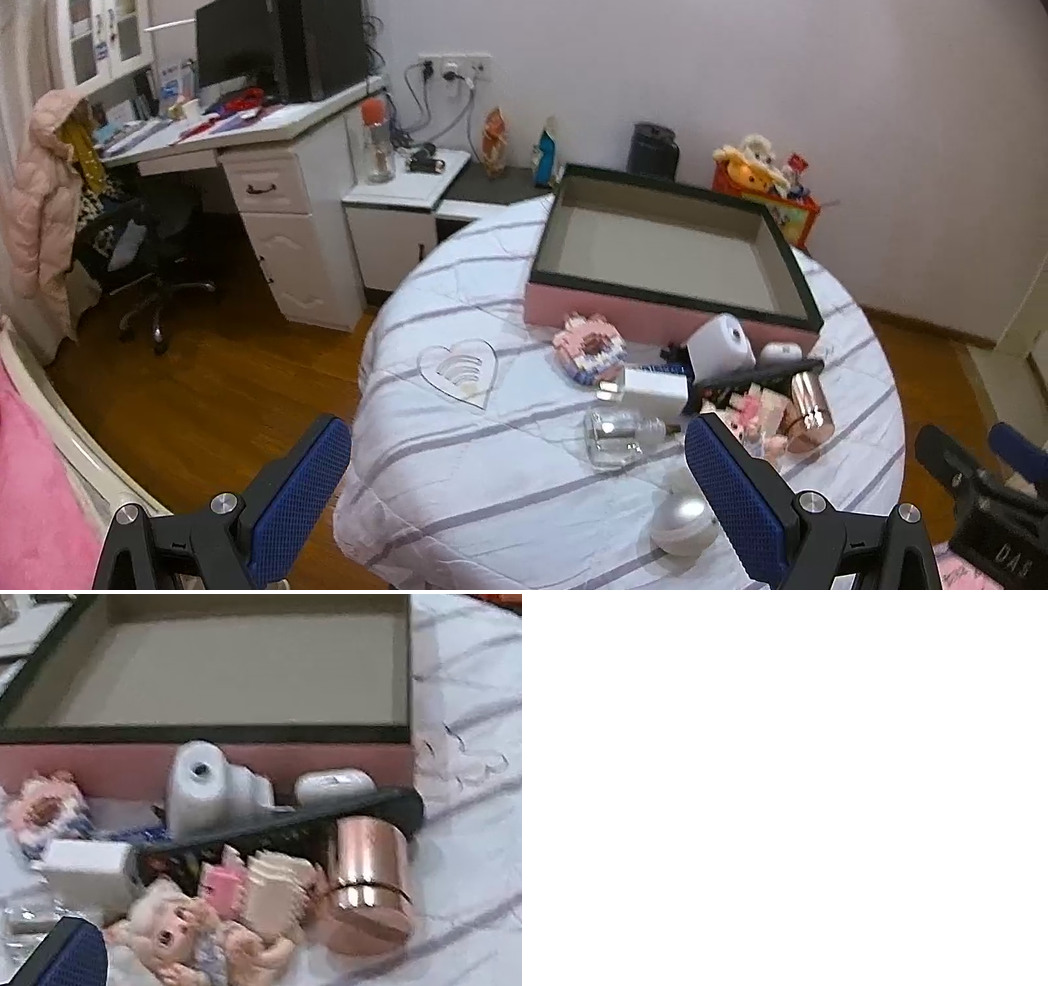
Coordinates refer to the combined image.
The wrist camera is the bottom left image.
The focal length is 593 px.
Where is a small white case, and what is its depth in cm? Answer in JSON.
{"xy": [334, 785], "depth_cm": 31.0}
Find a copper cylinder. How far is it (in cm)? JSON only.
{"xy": [368, 879], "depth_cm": 26.4}
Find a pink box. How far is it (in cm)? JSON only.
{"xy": [89, 768], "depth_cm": 34.6}
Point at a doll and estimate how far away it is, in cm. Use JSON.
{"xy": [191, 937], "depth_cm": 25.4}
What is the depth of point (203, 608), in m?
0.52
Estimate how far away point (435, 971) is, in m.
0.27
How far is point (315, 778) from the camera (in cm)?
31.6
